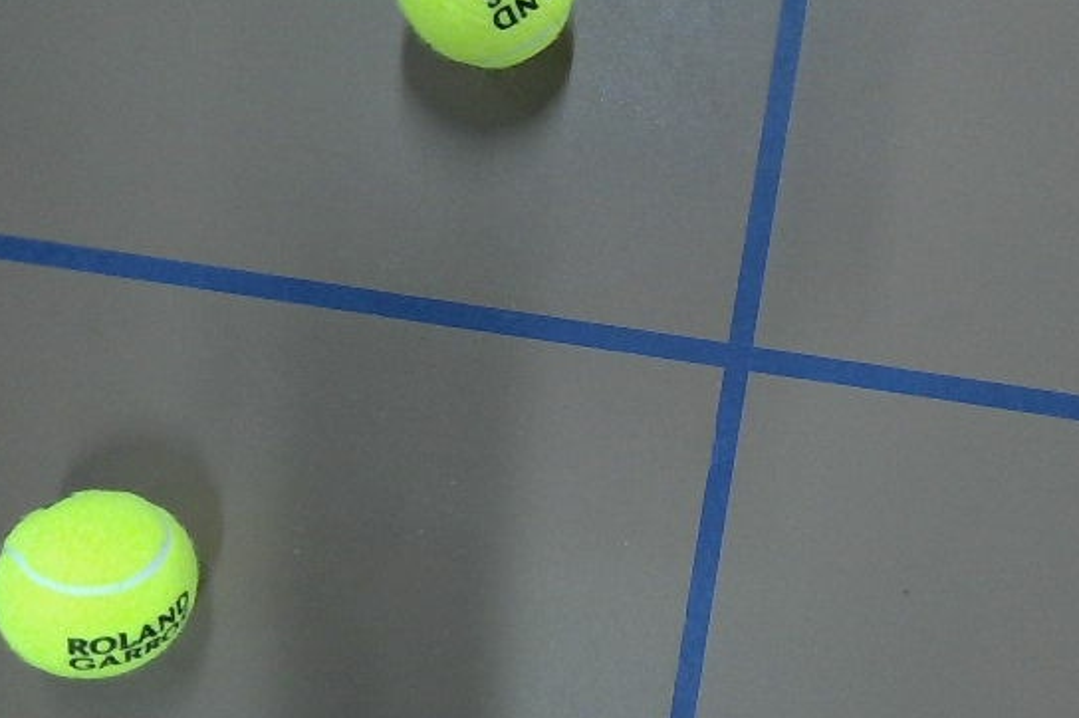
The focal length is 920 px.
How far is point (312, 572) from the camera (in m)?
0.375
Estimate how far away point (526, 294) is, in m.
0.373
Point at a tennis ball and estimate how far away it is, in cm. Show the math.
Location: (92, 588)
Opposite edges: (93, 490), (93, 677)
Apparent size = 677 - 490 = 187 px
Actual size: about 6.6 cm
Distance from the camera = focal length * actual size / apparent size = 920 * 6.6 / 187 = 32.5 cm
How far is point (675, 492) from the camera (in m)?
0.374
